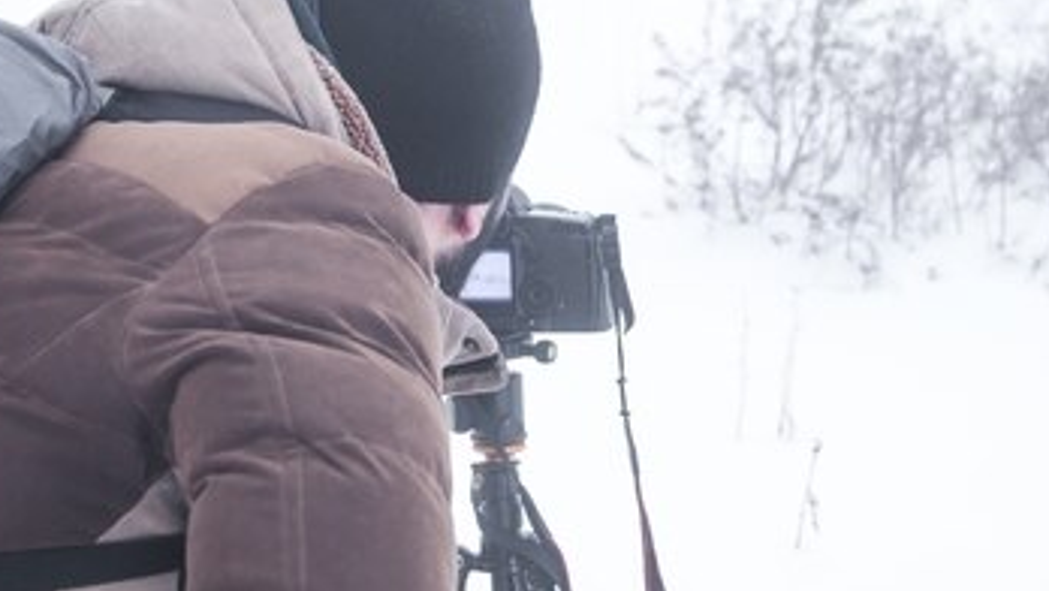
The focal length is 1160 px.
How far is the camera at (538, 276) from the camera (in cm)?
150.8
